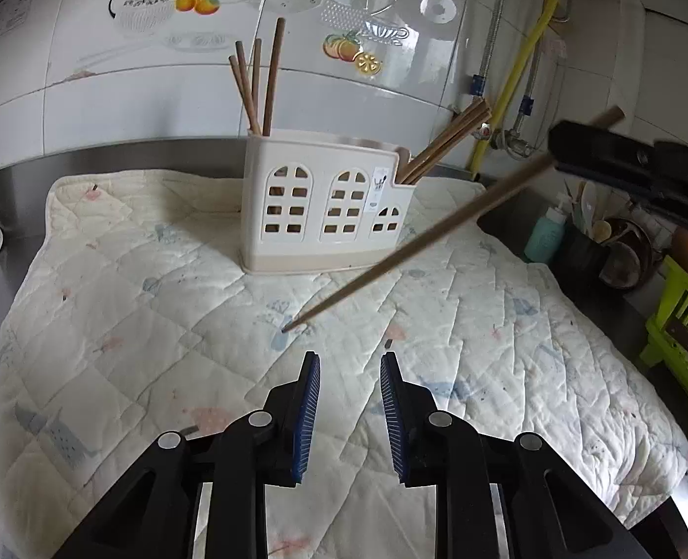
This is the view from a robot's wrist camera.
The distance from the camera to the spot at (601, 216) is 19.1 inches.
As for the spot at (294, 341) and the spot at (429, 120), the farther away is the spot at (429, 120).
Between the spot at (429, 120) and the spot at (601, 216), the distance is 17.4 inches.
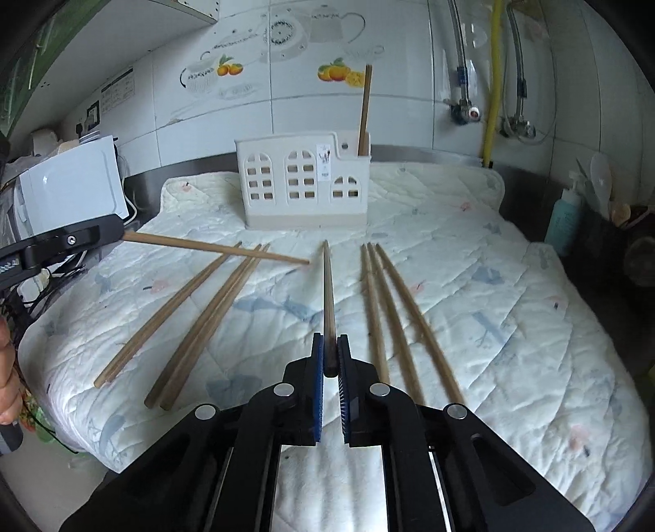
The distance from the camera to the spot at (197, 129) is 18.2 inches.
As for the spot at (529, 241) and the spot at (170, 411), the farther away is the spot at (529, 241).
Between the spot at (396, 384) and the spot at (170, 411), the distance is 6.3 inches.
